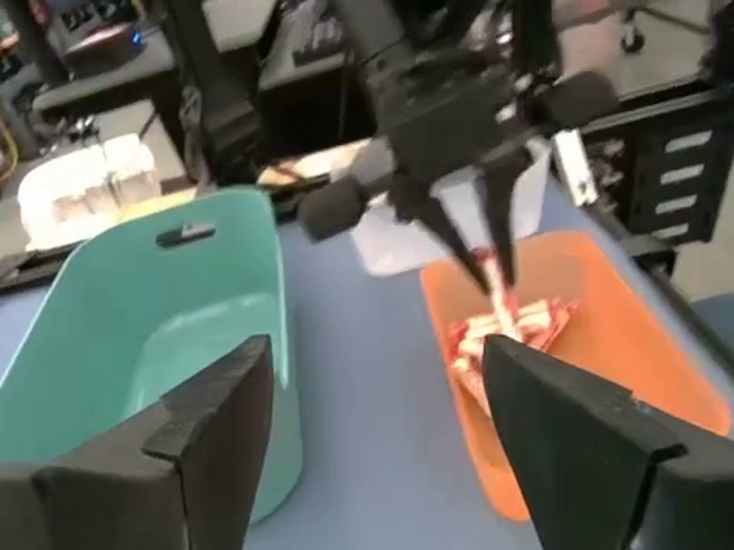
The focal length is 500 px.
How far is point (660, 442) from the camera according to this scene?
6.5 cm

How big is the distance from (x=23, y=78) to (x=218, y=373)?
554.6cm

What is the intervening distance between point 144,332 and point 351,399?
234 mm

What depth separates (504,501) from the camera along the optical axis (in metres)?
0.273

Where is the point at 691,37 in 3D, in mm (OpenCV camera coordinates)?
(1877, -1377, 3027)

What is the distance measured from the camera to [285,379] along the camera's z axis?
0.306 m

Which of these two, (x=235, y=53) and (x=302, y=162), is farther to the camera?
(x=235, y=53)

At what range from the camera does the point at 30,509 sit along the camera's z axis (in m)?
0.034

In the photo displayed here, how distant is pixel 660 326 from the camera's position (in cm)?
29.9

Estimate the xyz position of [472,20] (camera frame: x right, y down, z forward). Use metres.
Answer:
(0.056, -0.136, 0.272)

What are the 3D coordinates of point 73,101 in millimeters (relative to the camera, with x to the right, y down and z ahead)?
(-578, -342, 943)

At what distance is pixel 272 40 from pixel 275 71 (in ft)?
0.626

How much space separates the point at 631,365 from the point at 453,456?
13.2 cm

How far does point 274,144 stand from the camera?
901 millimetres

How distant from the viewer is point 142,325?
48.4 cm

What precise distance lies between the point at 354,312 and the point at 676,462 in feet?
1.362

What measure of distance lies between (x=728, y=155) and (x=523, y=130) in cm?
49.1

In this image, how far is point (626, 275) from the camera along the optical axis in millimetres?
425

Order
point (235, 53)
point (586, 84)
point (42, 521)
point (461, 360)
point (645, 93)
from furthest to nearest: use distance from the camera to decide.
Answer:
1. point (235, 53)
2. point (645, 93)
3. point (461, 360)
4. point (586, 84)
5. point (42, 521)

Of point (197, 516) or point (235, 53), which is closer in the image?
point (197, 516)

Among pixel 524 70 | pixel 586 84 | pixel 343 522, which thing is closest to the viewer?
pixel 586 84

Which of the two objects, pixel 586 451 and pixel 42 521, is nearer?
pixel 42 521

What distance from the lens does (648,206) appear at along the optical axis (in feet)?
2.132
